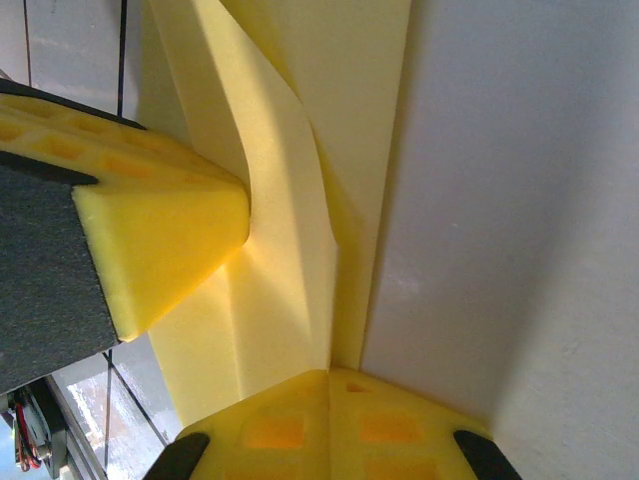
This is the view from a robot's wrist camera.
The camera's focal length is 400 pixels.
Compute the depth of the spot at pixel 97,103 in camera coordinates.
~152 mm.
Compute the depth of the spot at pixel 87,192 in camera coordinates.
~67 mm.
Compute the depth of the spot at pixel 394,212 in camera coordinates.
~75 mm.
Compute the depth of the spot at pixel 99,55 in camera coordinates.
~143 mm.
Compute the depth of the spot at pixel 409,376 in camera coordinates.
~80 mm.
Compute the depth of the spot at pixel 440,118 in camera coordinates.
~66 mm.
